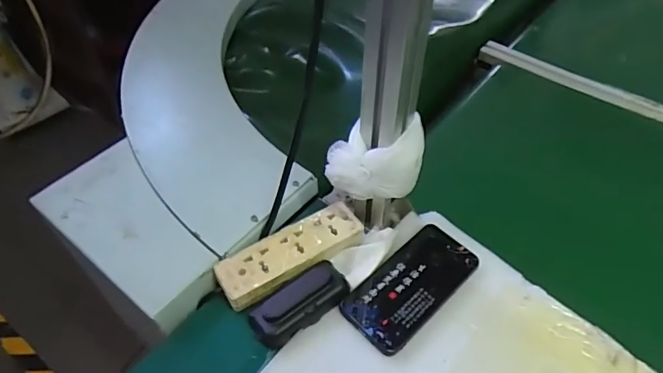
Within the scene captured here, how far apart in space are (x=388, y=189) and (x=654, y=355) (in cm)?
51.2

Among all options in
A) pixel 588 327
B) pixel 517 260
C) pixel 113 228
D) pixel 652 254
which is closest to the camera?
pixel 588 327

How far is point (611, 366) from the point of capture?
0.46 meters

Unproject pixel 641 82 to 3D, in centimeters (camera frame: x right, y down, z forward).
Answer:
(52.5, -17.6, 80.0)

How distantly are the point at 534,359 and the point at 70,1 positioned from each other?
1.67m

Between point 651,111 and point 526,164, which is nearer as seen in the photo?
point 651,111

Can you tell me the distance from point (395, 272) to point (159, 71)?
59.8 cm

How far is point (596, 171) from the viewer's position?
2.564ft

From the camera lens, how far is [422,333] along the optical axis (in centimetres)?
47.3

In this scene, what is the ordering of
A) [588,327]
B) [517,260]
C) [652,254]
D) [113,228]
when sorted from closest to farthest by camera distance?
[588,327] < [113,228] < [652,254] < [517,260]

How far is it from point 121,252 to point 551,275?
666mm

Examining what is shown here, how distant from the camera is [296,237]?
534 mm

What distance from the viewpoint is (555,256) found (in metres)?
0.80

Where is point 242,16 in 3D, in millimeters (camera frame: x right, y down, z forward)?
(-171, -329, 910)

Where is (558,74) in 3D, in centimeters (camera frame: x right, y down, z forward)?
(37.7, -18.7, 78.3)

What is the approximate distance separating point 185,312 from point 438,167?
1.799 ft

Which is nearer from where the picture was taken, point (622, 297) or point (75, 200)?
point (75, 200)

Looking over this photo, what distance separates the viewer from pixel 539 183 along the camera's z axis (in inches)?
32.53

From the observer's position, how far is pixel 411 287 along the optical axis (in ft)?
1.65

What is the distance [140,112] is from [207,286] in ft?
1.06

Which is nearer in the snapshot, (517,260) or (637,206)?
(637,206)

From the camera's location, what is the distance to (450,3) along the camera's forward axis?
3.153 feet

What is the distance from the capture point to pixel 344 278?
51.0 centimetres
